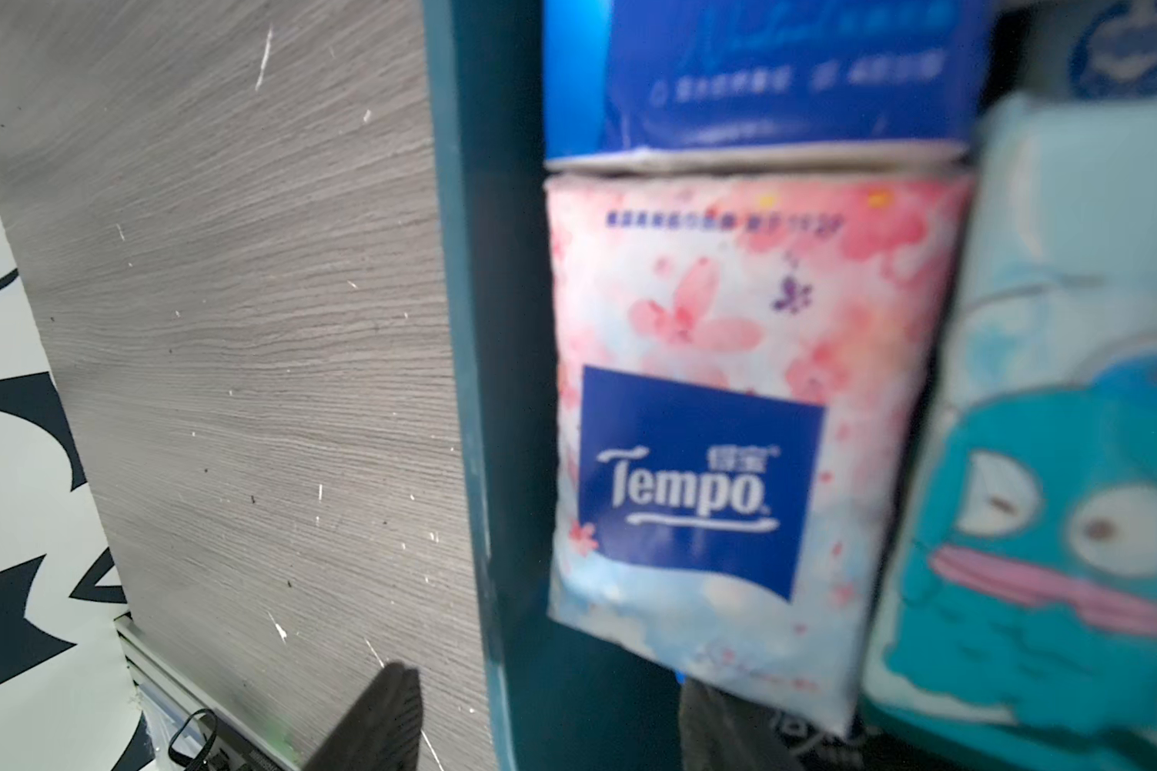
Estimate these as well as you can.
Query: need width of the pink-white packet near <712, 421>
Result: 4.7 cm
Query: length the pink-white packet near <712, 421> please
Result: 6.7 cm
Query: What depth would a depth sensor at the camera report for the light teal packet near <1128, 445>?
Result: 4.9 cm
